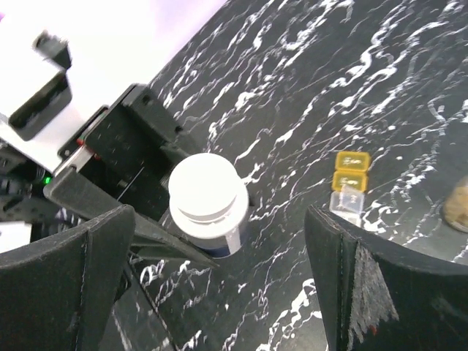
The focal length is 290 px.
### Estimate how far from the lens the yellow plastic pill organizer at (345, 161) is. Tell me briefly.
The camera sees the yellow plastic pill organizer at (345, 161) at a depth of 15.4 inches.

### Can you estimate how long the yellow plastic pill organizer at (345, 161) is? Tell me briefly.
End to end, the yellow plastic pill organizer at (345, 161) spans about 1.7 inches.

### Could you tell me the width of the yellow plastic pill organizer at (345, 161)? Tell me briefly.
In reality, the yellow plastic pill organizer at (345, 161) is 1.1 inches wide.

